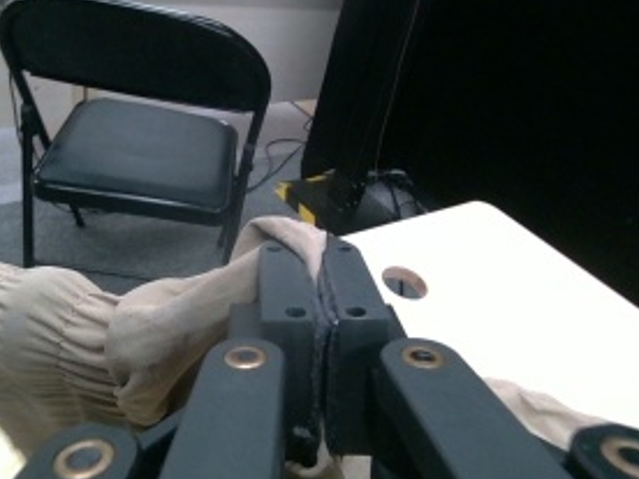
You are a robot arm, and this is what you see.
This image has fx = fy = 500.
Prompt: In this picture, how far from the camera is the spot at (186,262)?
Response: 54.5 in

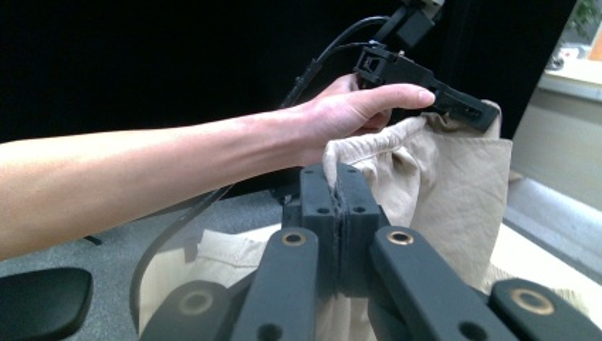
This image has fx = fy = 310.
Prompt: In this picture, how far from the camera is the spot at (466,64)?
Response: 52.3 in

